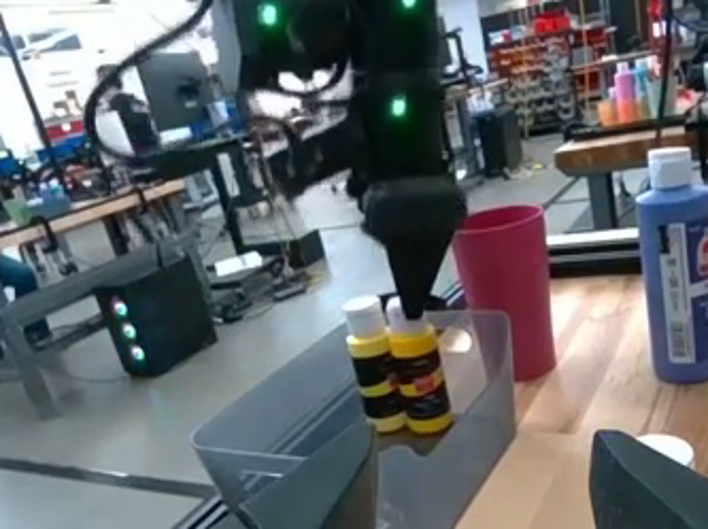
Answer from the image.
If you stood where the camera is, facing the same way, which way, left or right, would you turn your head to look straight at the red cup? right
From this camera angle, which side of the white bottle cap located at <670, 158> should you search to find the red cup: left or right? left
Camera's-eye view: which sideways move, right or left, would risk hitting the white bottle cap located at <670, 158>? right
